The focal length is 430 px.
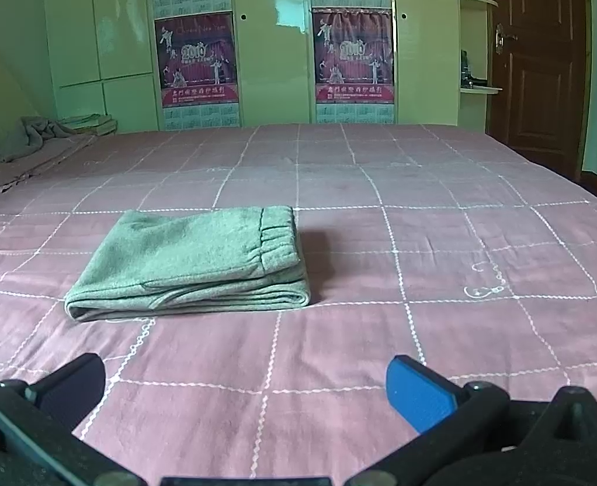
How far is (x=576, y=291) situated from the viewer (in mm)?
510

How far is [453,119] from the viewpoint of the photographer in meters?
2.108

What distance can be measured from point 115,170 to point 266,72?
115.9cm

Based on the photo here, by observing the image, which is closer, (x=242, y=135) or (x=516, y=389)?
(x=516, y=389)

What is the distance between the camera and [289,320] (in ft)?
1.579

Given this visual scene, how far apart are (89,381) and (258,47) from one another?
6.777ft

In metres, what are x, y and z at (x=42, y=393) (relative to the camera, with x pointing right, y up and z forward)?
(-0.059, -0.035, 0.084)

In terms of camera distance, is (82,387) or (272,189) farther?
(272,189)

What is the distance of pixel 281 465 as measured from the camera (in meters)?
0.301

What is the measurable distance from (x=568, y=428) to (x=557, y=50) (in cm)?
311.4

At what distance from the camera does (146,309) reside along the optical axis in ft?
1.605

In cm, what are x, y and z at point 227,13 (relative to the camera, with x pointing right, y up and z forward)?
(-31.1, 109.8, 184.1)

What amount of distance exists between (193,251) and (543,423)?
0.534 metres

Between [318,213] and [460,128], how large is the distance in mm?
976

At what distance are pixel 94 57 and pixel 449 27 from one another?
70.40 inches

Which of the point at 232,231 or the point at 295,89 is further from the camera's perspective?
the point at 295,89

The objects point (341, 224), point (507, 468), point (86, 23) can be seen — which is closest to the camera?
point (507, 468)

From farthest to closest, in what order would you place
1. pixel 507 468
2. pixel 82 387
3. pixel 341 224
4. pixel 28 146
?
pixel 28 146 → pixel 341 224 → pixel 82 387 → pixel 507 468

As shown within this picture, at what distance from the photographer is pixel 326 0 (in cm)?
183.1

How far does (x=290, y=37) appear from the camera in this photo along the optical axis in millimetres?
1907

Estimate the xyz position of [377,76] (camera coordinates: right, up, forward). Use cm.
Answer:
(39.9, 81.3, 200.3)

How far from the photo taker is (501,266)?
22.85 inches

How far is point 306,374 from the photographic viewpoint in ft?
1.309
